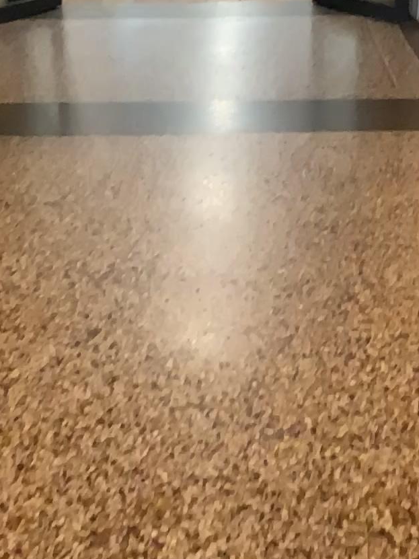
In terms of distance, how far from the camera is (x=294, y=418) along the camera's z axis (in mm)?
2647

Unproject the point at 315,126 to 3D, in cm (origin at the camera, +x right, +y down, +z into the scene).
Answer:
(46, -66, 464)

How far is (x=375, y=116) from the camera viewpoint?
474 cm

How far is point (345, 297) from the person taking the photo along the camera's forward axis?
3216mm

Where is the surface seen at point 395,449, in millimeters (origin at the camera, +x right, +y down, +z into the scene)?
(430, 390, 2525)

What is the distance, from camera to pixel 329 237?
3.61 metres

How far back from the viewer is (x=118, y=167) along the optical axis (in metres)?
4.26

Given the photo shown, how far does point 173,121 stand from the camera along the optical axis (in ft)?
15.5

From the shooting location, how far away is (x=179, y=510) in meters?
2.34

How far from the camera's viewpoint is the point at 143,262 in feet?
11.4

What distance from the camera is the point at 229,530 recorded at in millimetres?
2275

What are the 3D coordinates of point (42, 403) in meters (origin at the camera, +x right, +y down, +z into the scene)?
(-0.42, 0.31, 2.73)
